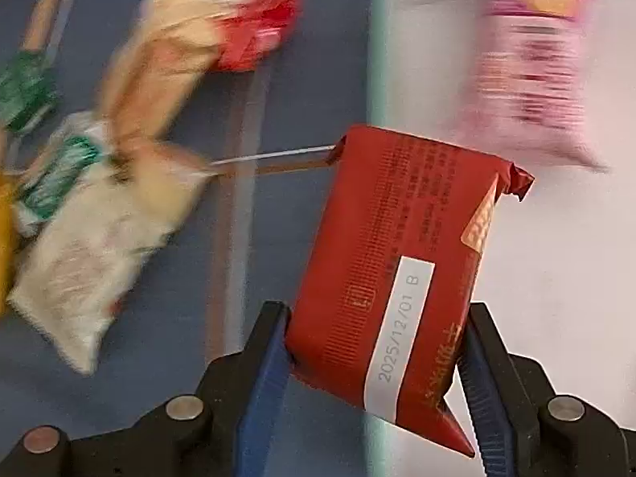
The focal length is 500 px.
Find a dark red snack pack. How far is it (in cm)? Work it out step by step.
Location: (400, 260)
Edge pixels: (375, 417), (438, 141)
Span in pixels = √((438 − 375)² + (417 − 141)²) = 283 px
Physical span ≈ 6.5 cm
Depth = focal length × physical span / span in pixels = 500 × 6.5 / 283 = 11.5 cm
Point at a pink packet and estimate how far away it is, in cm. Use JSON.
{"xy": [531, 60], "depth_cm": 17.3}
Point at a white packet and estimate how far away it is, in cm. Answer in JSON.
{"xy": [102, 245], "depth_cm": 19.6}
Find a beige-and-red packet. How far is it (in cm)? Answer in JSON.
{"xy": [207, 27], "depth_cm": 20.2}
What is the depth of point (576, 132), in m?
0.167
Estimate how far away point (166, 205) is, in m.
0.209
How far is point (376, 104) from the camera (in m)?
0.191
